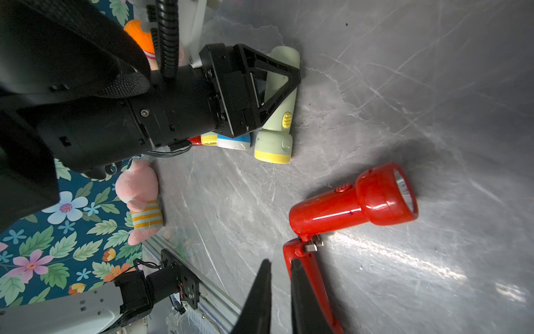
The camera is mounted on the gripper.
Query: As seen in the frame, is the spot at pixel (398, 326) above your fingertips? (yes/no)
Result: No
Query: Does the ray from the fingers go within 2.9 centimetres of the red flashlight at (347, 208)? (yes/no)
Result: No
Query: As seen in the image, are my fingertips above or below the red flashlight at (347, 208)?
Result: Below
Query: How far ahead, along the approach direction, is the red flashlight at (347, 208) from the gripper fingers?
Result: ~0.070 metres
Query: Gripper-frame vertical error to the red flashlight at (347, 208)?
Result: Down 0.020 metres
